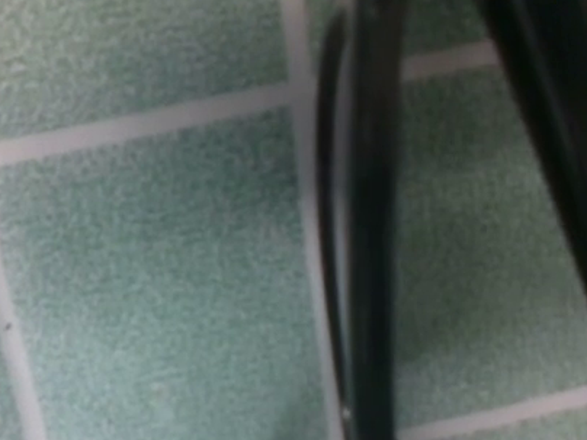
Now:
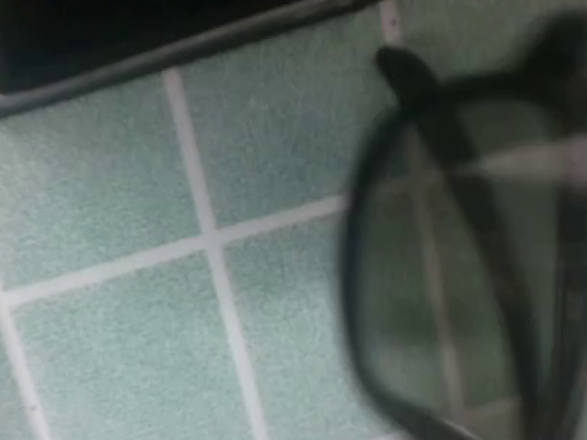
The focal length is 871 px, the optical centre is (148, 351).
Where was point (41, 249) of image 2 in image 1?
[35, 80]
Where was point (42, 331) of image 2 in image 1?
[29, 212]
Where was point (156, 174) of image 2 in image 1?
out of view
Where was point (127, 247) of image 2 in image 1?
[169, 91]
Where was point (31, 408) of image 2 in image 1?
[4, 327]
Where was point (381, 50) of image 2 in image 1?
out of view
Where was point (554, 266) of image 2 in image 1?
out of view
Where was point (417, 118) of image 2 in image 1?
out of view
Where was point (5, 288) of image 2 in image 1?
out of view
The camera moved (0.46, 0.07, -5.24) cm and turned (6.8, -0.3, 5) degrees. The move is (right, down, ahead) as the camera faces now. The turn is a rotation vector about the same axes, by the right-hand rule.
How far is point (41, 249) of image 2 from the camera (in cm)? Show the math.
In image 1: (35, 80)
Lens distortion: small
Without the rotation = (35, 80) rotated by (-6.8, 0.3, -5) degrees = (25, 200)
Disparity in y = 200 - 249 = -49 px
Pixels from centre = 200 - 351 = -151 px
Depth = (focal length × move down - pixels from centre × move ahead) / disparity = (871 × 0.07 - (-151) × (-5.24)) / (-49) = (60.97 - 791.24) / (-49) = -730.27 / (-49) = 14.9 cm
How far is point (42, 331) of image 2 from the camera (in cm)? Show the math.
In image 1: (29, 212)
Lens distortion: small
Without the rotation = (29, 212) rotated by (-6.8, 0.3, -5) degrees = (28, 327)
Disparity in x = 28 - 42 = -14 px
Pixels from centre = 28 - 148 = -120 px
Depth = (focal length × move right - pixels from centre × move ahead) / disparity = (871 × 0.46 - (-120) × (-5.24)) / (-14) = (400.66 - 628.8) / (-14) = -228.14 / (-14) = 16.3 cm
